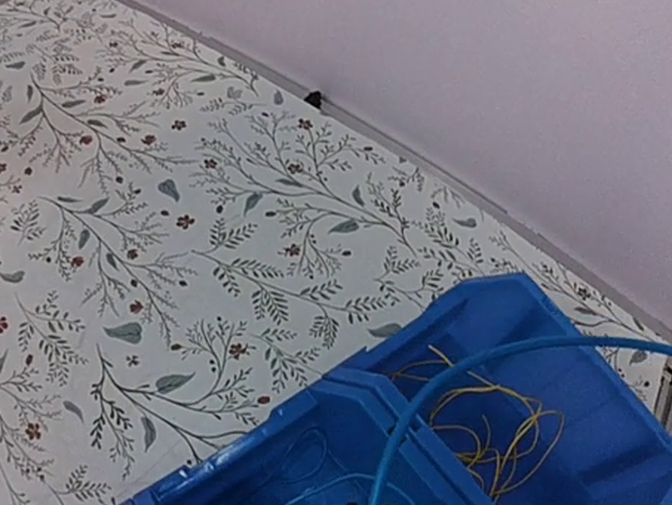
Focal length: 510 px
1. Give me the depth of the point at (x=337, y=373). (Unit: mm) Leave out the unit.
329
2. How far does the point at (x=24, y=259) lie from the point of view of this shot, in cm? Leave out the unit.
41.5
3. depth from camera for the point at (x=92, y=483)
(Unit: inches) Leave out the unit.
12.5
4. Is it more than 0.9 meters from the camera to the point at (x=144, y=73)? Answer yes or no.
No.
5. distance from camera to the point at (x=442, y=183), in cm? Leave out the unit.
57.0
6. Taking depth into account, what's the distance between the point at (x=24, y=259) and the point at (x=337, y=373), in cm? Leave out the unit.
31.5
